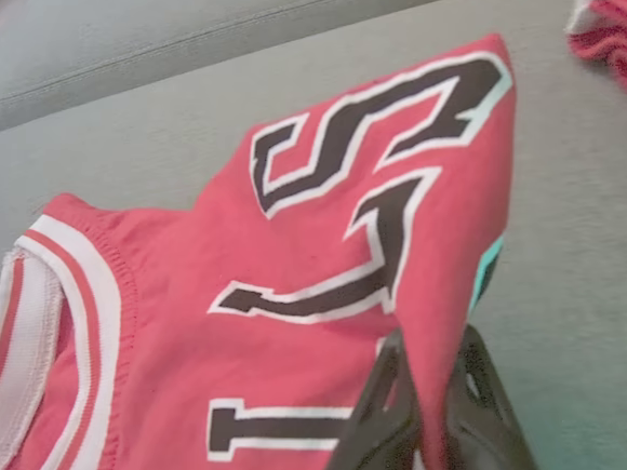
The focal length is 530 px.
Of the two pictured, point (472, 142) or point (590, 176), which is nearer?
point (472, 142)

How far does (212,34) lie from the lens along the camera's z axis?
0.58m

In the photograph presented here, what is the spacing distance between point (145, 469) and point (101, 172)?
22.6 cm

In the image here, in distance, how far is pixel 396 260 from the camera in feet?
0.30

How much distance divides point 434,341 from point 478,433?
0.02 metres

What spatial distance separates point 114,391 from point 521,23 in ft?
0.95

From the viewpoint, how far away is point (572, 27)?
258 millimetres

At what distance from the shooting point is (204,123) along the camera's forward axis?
0.34m

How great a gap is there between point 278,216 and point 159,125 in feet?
0.84

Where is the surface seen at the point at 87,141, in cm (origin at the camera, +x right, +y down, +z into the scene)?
(-13.9, -5.7, 37.8)

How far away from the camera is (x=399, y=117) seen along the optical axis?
10.6 centimetres

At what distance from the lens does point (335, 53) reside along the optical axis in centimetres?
35.8

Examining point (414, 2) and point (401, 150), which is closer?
point (401, 150)

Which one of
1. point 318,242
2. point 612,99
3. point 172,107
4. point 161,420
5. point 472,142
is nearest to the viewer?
point 472,142

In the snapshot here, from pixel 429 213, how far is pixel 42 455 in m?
0.16

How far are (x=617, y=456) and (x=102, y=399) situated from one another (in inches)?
6.13

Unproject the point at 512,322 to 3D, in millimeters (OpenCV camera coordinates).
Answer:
(70, 30, 178)

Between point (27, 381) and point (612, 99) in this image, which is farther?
point (612, 99)

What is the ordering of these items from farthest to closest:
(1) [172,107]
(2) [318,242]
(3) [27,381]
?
(1) [172,107]
(3) [27,381]
(2) [318,242]

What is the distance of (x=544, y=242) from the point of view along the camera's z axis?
0.20m

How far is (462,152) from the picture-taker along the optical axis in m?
0.09

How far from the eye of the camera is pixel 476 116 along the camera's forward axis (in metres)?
0.09

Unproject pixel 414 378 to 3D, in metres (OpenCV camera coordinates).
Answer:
(0.016, 0.023, 0.081)
